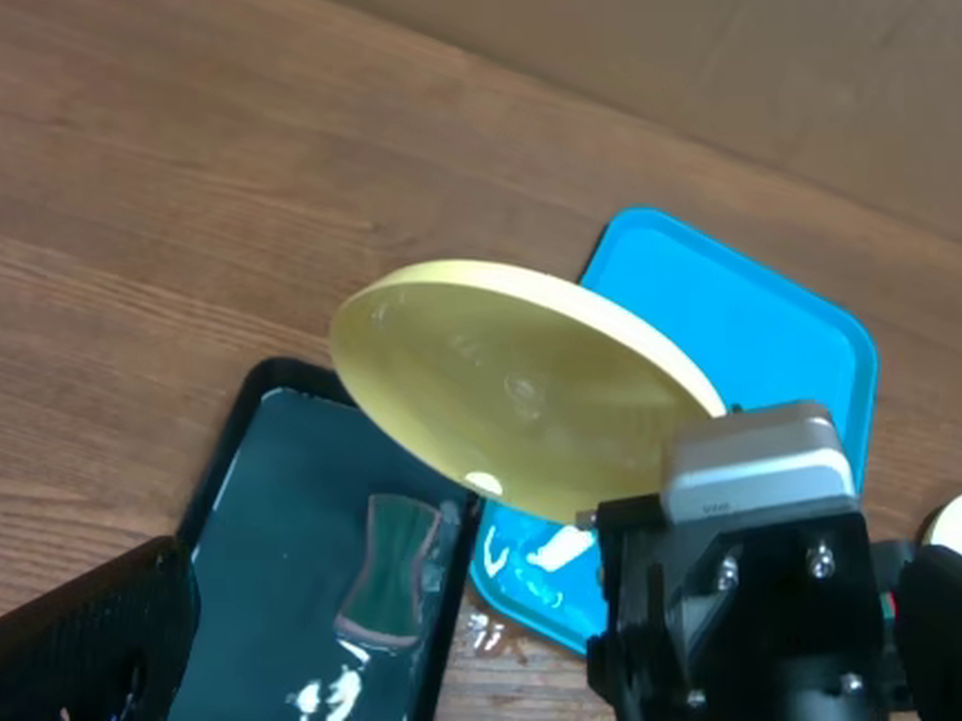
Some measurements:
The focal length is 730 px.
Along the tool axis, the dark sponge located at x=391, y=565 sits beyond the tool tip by 12.2 in.
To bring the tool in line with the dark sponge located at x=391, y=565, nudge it left.
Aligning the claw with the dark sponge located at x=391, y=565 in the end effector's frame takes 4.4 in to the left and 12.0 in down.
